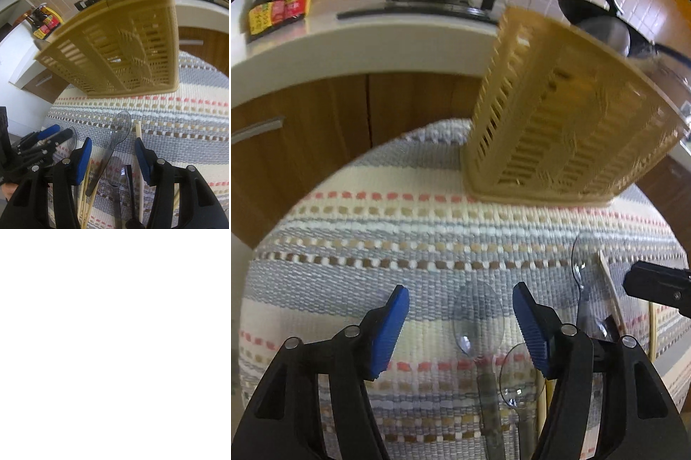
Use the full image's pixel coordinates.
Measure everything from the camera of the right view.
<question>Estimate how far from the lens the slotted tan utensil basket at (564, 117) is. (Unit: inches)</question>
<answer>approx. 4.1 in</answer>
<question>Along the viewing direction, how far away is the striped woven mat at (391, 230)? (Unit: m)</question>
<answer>approx. 0.152 m</answer>
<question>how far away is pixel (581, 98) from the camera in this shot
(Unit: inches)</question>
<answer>approx. 3.5 in</answer>
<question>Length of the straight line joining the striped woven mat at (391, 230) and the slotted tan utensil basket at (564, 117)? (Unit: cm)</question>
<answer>approx. 13.7 cm</answer>
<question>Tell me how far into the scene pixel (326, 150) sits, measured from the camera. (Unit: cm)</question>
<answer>approx. 22.4 cm</answer>
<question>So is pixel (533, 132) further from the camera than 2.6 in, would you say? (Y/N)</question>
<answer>Y</answer>
